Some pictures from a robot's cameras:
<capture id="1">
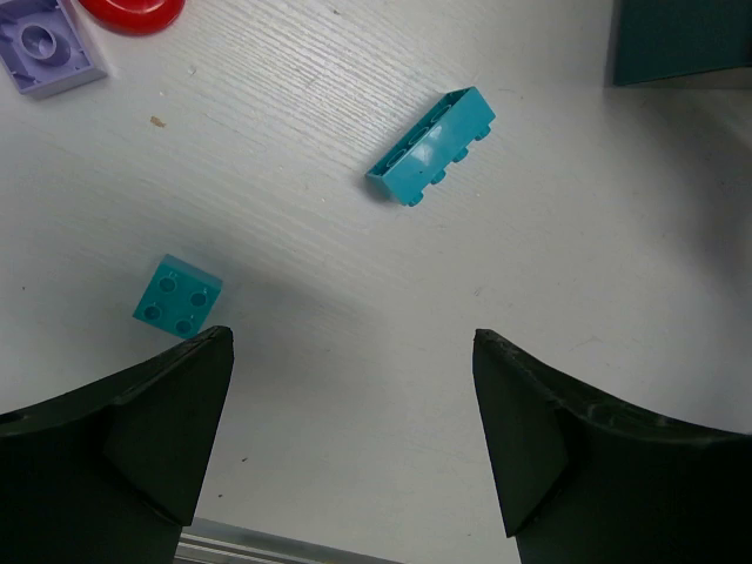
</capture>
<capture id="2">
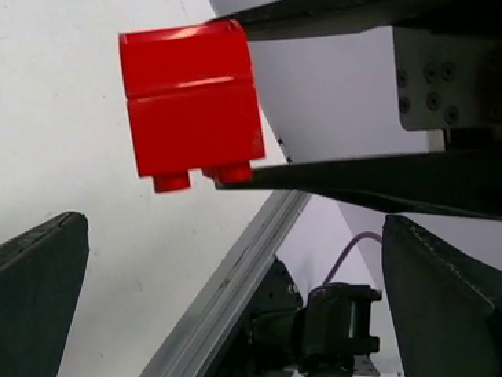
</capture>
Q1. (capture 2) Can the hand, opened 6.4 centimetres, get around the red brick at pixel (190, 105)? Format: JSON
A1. {"estimate": true}

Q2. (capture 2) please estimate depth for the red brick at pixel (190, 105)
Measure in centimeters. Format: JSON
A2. {"estimate_cm": 13.2}

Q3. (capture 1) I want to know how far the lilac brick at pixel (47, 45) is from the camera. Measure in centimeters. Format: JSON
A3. {"estimate_cm": 18.5}

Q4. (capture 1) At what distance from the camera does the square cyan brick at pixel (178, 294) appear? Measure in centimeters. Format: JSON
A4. {"estimate_cm": 22.4}

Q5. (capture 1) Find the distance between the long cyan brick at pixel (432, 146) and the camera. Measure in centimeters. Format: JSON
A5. {"estimate_cm": 22.3}

